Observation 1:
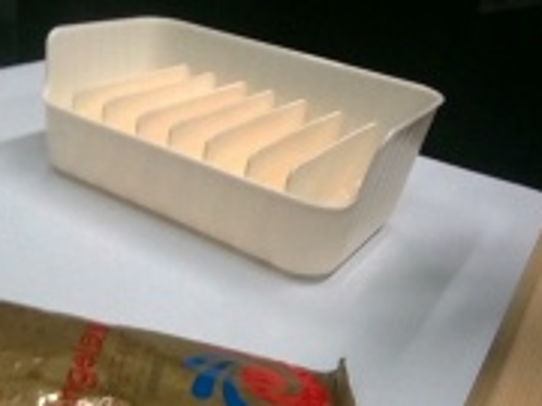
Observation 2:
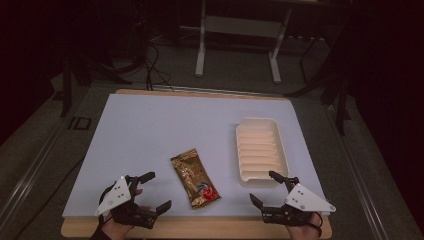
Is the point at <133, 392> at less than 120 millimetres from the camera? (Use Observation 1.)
no

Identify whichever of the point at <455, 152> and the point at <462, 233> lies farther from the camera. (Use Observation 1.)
point at <455, 152>

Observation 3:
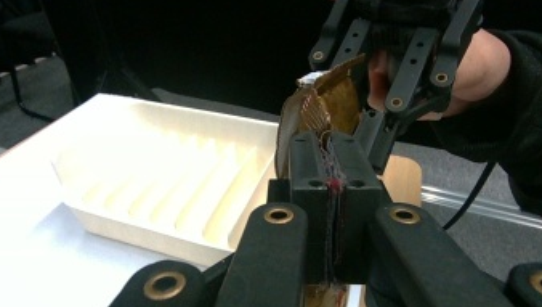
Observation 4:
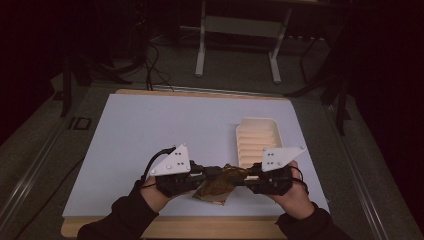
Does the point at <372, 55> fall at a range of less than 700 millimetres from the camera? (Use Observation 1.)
no

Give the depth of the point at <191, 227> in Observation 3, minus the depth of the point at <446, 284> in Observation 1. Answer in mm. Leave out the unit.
-72

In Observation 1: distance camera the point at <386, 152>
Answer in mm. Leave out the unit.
353

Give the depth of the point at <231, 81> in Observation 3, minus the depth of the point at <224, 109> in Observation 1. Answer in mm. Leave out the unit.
842

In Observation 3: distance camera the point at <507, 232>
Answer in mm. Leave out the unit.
1207

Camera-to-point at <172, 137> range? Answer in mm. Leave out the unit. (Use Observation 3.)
428

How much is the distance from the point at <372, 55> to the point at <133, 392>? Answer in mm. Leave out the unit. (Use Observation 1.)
830

